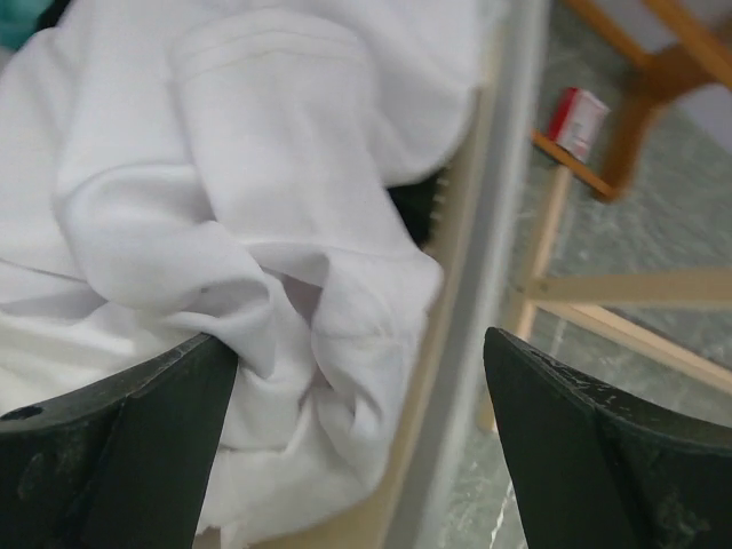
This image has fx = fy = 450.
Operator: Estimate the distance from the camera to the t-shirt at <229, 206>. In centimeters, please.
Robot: 14.6
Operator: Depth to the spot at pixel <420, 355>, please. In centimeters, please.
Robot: 21.5
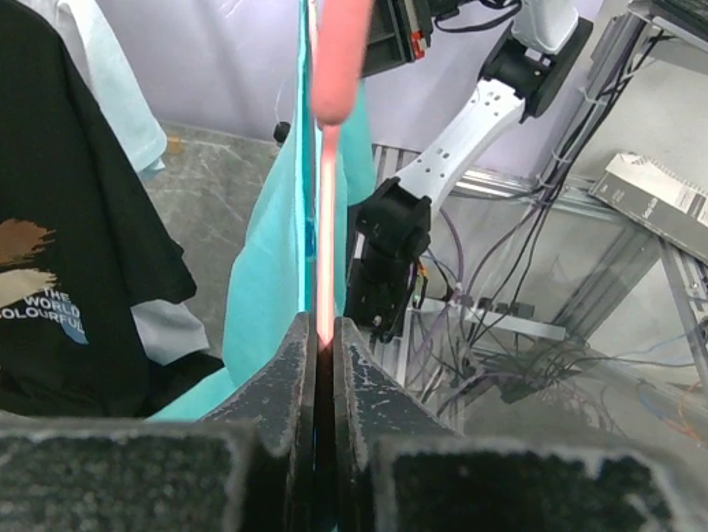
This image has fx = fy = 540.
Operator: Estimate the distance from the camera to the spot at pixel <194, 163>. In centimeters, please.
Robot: 84.1
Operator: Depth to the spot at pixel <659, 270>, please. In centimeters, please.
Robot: 93.9
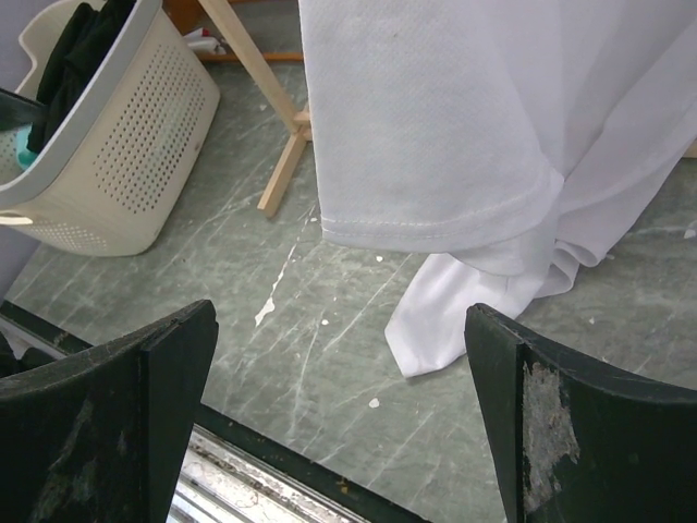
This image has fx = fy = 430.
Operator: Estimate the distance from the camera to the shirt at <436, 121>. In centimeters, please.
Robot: 13.7
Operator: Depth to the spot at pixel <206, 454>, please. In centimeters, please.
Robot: 45.9
